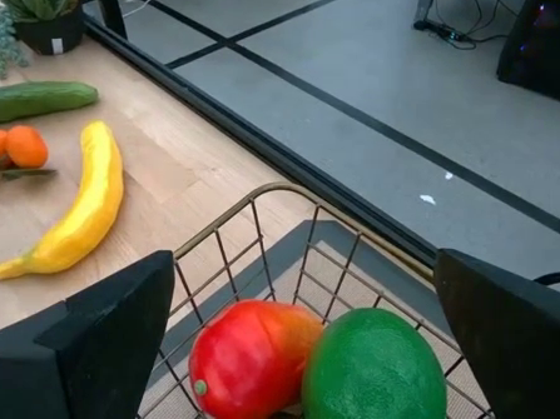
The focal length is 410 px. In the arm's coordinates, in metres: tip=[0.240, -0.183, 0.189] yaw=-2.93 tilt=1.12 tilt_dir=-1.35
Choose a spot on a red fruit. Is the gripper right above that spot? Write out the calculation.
Red fruit: at (253, 345)
Where the gripper would land: (288, 402)
Offset right in the image: about -0.018 m
Offset up in the image: about 0.023 m
Image right, in the arm's axes = (cos(yaw), sin(yaw)) = (cos(-2.93), sin(-2.93)) = (-0.978, -0.210)
Image up, in the arm's axes = (-sin(yaw), cos(yaw)) = (0.210, -0.978)
Move = offset right * image right + offset up * image up = -0.018 * (-0.978, -0.210) + 0.023 * (0.210, -0.978) = (0.022, -0.019) m
New position = tip + move = (0.240, -0.183) + (0.022, -0.019) = (0.262, -0.202) m
Distance to move = sqrt(0.022^2 + (-0.019)^2) = 0.029 m
Lined up (within 0.02 m)? 0.029 >= 0.02, so no
